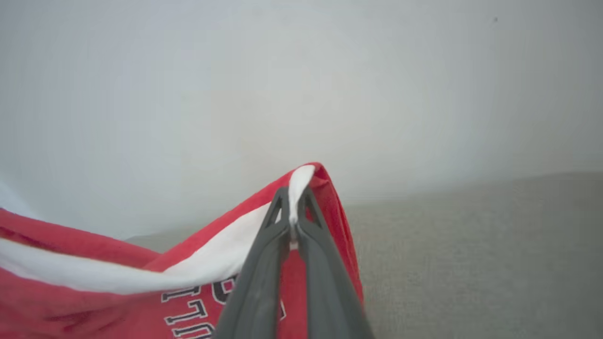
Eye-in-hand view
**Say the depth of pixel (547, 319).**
6.8 in

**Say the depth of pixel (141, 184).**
25.6 in

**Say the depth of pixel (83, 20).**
18.2 in

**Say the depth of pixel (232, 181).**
22.5 in

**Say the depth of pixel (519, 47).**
13.2 in

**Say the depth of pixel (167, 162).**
23.2 in

